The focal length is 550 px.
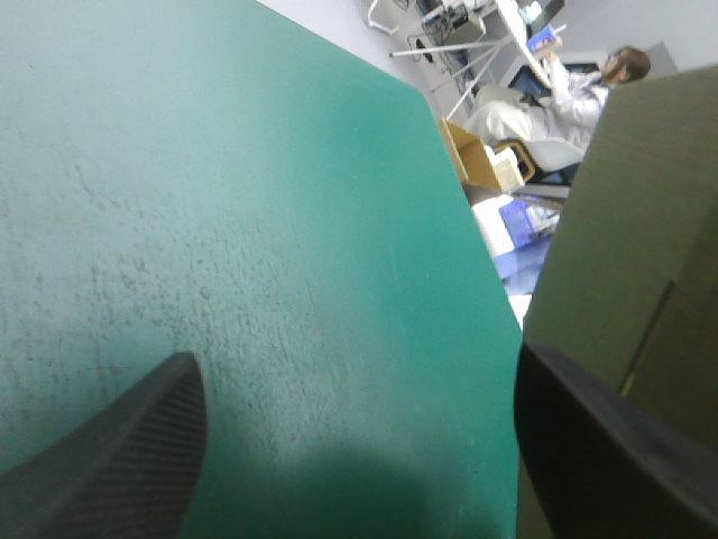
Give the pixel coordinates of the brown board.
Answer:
(640,225)

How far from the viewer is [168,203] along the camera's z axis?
0.414 m

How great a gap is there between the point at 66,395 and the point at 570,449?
0.281 meters

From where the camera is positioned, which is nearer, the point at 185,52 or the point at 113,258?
the point at 113,258

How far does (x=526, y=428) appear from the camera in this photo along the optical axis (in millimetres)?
113

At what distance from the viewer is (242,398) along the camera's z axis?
386mm

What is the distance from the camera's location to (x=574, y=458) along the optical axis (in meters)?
0.092

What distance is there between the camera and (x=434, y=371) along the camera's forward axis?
592mm

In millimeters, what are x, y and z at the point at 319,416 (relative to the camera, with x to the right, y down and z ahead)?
(-27, 135, 431)

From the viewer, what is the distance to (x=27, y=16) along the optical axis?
1.276 ft

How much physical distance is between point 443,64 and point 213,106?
4.201 meters

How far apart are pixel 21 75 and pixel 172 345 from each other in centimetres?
20.1

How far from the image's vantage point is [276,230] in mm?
501

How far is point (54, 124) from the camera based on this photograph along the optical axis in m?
0.369

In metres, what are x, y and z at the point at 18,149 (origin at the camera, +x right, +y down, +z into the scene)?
(-0.203, -0.056, 0.340)

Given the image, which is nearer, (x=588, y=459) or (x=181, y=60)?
(x=588, y=459)

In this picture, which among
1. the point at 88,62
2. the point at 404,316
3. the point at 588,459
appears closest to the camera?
the point at 588,459
